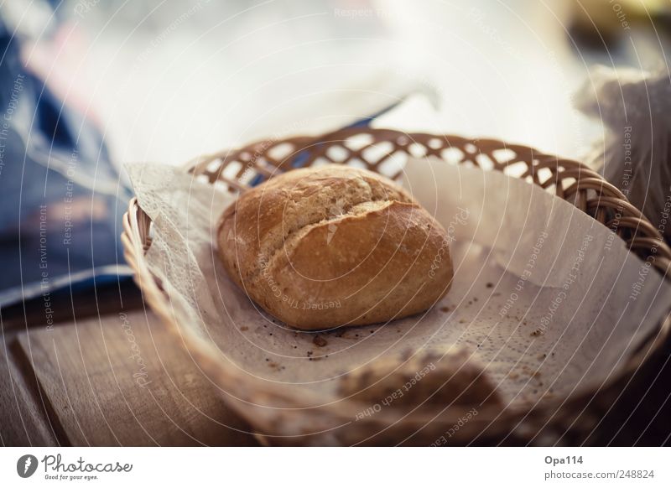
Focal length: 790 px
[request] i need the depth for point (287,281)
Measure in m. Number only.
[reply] 0.311
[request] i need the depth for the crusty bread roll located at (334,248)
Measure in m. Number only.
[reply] 0.312
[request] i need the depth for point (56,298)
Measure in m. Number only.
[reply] 0.346
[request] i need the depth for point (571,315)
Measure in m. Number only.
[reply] 0.315
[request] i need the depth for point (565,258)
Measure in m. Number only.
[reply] 0.325
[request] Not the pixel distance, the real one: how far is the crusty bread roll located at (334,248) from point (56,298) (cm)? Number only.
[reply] 12.8
